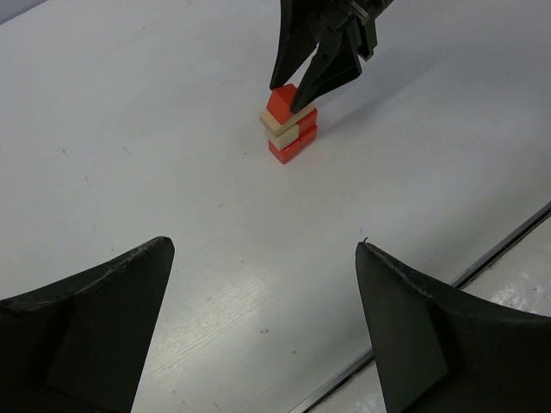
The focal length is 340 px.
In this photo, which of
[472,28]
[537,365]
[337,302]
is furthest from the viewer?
[472,28]

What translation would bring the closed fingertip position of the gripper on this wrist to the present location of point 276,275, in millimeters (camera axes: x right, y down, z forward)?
(8, 62, 252)

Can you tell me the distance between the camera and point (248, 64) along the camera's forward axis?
48.9 centimetres

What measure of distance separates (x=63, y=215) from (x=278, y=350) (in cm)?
31.9

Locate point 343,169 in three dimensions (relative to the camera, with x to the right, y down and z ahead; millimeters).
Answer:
(89, -53, 438)

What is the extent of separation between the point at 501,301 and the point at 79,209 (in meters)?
0.524

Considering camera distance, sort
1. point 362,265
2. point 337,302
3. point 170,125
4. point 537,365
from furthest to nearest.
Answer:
1. point 170,125
2. point 337,302
3. point 362,265
4. point 537,365

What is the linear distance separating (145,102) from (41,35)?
0.716ft

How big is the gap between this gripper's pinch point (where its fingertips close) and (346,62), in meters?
0.241

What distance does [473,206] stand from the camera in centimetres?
41.8

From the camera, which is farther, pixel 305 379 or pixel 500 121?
pixel 500 121

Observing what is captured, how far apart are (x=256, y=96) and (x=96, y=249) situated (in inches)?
11.40

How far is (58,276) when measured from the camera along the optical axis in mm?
409

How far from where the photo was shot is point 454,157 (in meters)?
0.438

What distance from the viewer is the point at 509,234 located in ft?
1.335

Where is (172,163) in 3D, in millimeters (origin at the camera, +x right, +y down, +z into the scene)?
(-136, -61, 447)

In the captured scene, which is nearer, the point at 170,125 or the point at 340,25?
the point at 340,25

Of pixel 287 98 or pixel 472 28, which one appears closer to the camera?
pixel 287 98

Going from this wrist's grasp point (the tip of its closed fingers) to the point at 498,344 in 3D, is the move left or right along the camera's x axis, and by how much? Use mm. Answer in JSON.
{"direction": "right", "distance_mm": 42}

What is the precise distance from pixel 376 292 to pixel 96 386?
8.9 cm

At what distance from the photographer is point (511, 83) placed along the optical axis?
46.6 cm

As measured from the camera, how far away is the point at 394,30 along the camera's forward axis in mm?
498

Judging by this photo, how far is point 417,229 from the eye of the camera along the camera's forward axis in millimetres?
413

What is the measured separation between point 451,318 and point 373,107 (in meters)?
0.437

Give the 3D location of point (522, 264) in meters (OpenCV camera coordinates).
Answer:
(0.289, 0.064, 0.392)

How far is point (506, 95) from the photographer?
461mm

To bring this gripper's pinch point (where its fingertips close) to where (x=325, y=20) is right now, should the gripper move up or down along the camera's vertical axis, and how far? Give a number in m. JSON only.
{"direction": "up", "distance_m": 0.163}
